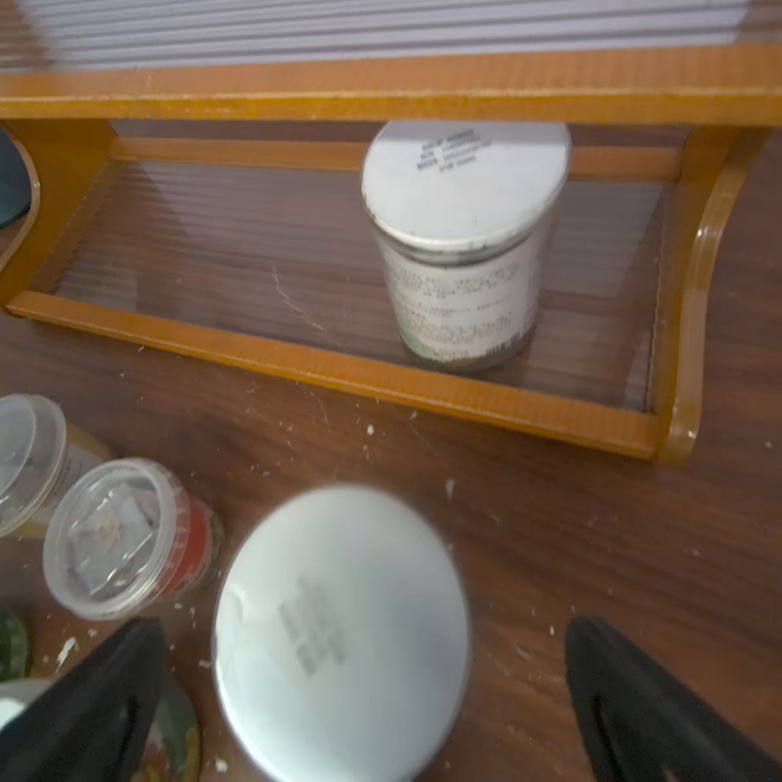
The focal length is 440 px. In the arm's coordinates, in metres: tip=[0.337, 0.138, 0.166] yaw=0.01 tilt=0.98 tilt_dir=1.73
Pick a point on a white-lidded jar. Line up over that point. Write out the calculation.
White-lidded jar: at (19, 454)
Spot straight below the gripper: (381, 645)
Offset right in the image ≈ -0.211 m
Offset up in the image ≈ 0.089 m
Image right, in the arm's axes = (cos(yaw), sin(yaw)) = (cos(0.01), sin(0.01)) = (1.000, 0.010)
Image up, in the arm's axes = (-sin(yaw), cos(yaw)) = (-0.010, 1.000)
Move = offset right × image right + offset up × image up = -0.211 × (1.000, 0.010) + 0.089 × (-0.010, 1.000) = (-0.212, 0.087) m
New position = tip + move = (0.337, 0.138) + (-0.212, 0.087) = (0.125, 0.225) m
Length of the move = √((-0.212)² + 0.087²) = 0.229 m
Lined up to begin with (within 0.02 m)? 0.229 ≥ 0.02, so no
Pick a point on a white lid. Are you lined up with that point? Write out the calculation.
White lid: at (341, 631)
Spot straight below the gripper: (381, 645)
Offset right in the image ≈ -0.013 m
Offset up in the image ≈ 0.004 m
Image right, in the arm's axes = (cos(yaw), sin(yaw)) = (cos(0.01), sin(0.01)) = (1.000, 0.010)
Image up, in the arm's axes = (-sin(yaw), cos(yaw)) = (-0.010, 1.000)
Move = offset right × image right + offset up × image up = -0.013 × (1.000, 0.010) + 0.004 × (-0.010, 1.000) = (-0.013, 0.004) m
New position = tip + move = (0.337, 0.138) + (-0.013, 0.004) = (0.324, 0.142) m
Length of the move = √((-0.013)² + 0.004²) = 0.014 m
Lined up (within 0.02 m)? 0.014 < 0.02, so yes
